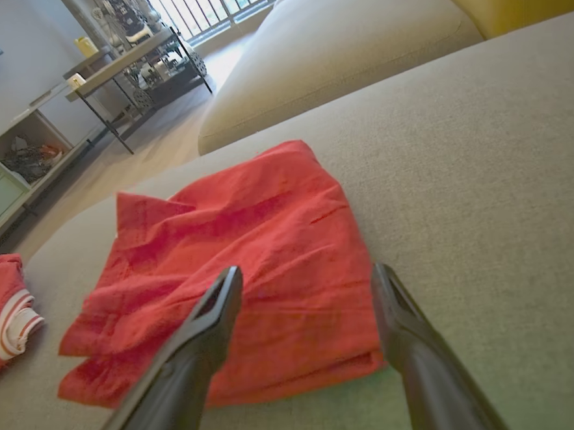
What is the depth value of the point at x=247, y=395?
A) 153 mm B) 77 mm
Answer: A
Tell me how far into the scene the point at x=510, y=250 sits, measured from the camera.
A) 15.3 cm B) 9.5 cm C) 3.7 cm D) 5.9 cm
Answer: A
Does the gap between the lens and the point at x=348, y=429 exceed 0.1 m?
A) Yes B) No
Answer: A
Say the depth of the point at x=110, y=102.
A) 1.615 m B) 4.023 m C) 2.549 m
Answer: C
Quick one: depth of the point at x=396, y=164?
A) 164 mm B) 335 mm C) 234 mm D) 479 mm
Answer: C
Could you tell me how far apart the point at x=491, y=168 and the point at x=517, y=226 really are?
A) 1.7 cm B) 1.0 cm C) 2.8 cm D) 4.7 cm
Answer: D
